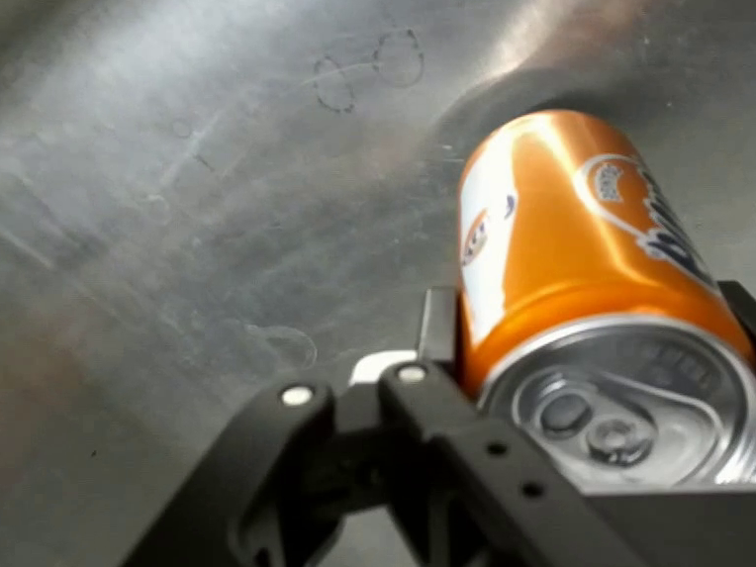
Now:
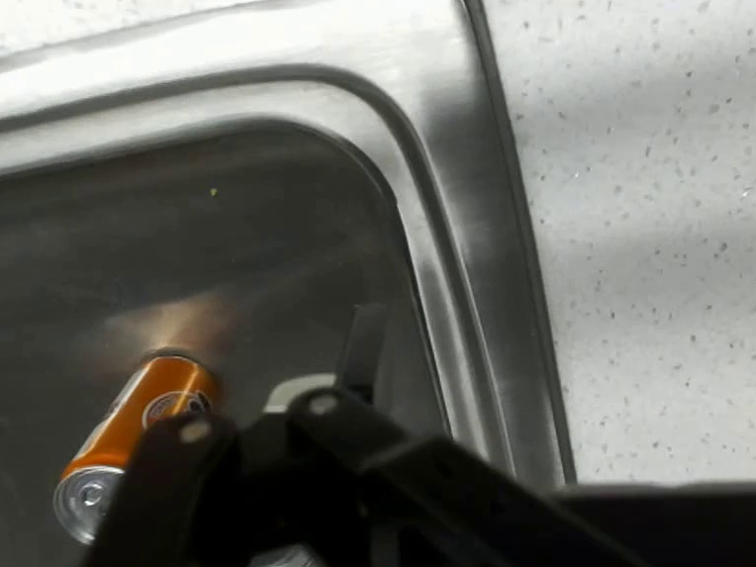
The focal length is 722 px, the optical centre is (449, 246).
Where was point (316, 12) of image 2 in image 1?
out of view
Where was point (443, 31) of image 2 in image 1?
out of view
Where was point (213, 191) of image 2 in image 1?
out of view
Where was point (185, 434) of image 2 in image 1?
on the gripper
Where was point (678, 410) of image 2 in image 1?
out of view
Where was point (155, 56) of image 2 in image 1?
out of view
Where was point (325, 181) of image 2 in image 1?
out of view
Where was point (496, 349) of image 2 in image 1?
out of view
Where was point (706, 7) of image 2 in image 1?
out of view
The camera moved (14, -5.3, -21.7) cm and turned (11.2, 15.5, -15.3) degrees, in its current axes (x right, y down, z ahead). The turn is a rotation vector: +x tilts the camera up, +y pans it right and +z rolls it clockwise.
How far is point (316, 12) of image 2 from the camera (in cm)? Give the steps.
Match in image 1: out of view, so can't triangulate
Depth ≈ 25.5 cm
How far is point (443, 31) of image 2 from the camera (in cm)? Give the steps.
Match in image 1: out of view, so can't triangulate
Depth ≈ 25.6 cm
